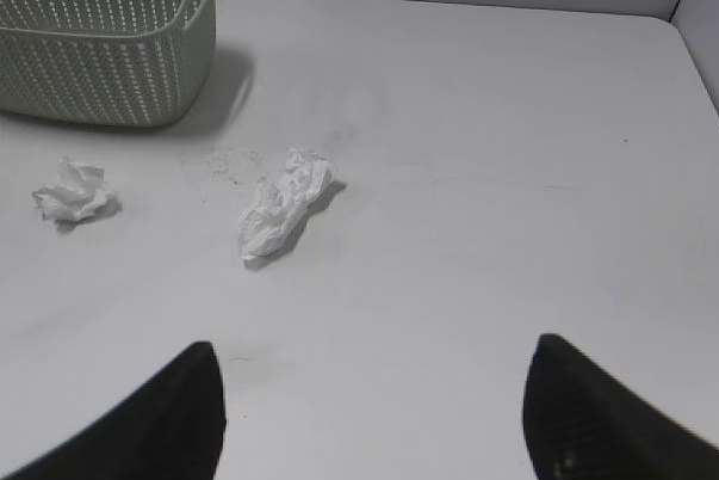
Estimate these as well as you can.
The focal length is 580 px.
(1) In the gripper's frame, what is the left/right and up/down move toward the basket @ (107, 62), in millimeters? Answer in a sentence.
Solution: You'd go 184 mm to the left and 31 mm up.
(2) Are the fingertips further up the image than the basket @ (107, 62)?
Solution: No.
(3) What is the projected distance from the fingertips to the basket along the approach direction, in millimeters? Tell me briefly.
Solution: Still 342 mm.
